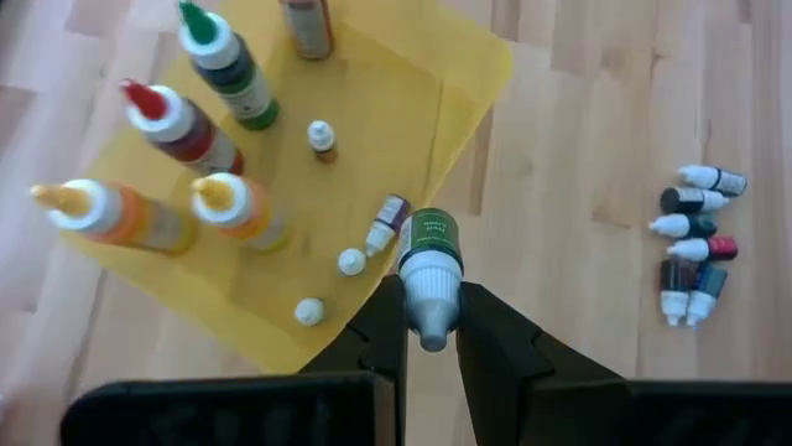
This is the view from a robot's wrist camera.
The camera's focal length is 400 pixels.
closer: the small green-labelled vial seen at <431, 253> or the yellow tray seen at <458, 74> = small green-labelled vial
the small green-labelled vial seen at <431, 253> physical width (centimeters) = 1.6
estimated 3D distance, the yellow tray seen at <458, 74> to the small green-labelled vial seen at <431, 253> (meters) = 0.253
